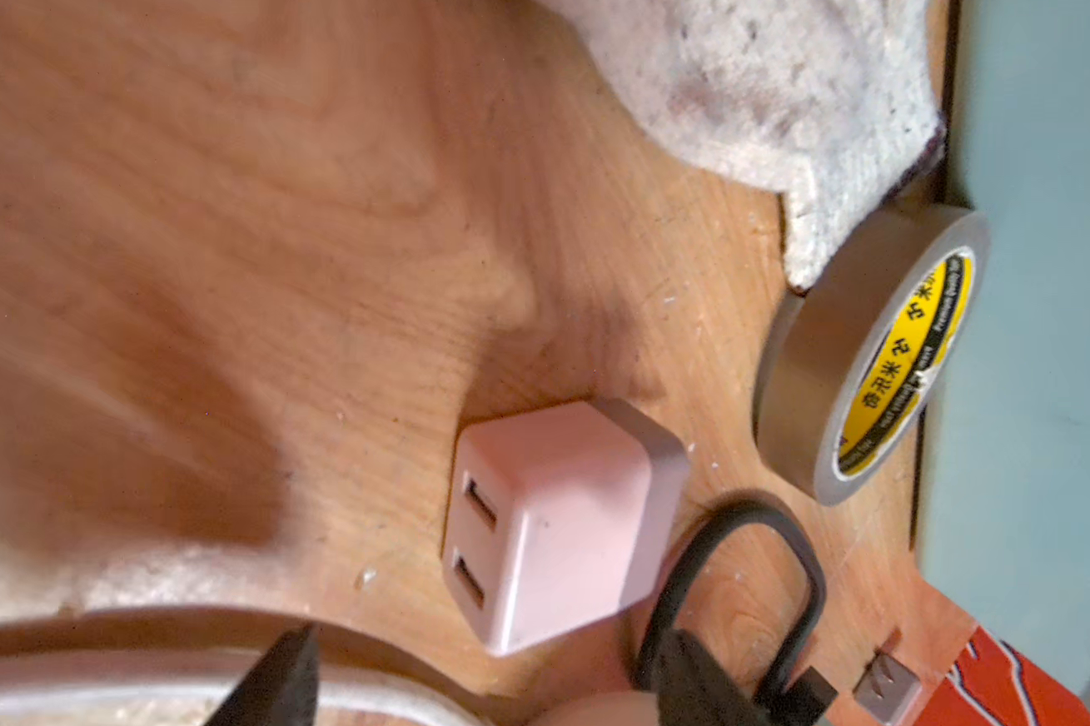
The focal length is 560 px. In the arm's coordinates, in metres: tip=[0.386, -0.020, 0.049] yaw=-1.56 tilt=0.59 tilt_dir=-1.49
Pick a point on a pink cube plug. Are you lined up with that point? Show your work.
Pink cube plug: pixel (563, 521)
Going straight down, the gripper lands at: (395, 539)
Offset right in the image: about 0.023 m
Offset up in the image: about 0.012 m
Image right, in the arm's axes = (cos(yaw), sin(yaw)) = (cos(-1.56), sin(-1.56)) = (0.011, -1.000)
Image up, in the arm's axes = (-sin(yaw), cos(yaw)) = (1.000, 0.011)
Move = offset right * image right + offset up * image up = 0.023 * (0.011, -1.000) + 0.012 * (1.000, 0.011) = (0.012, -0.023) m
Target = tip + move = (0.386, -0.020) + (0.012, -0.023) = (0.398, -0.043) m
Length of the move = sqrt(0.012^2 + (-0.023)^2) = 0.026 m
Lined up (within 0.02 m)? 0.026 >= 0.02, so no
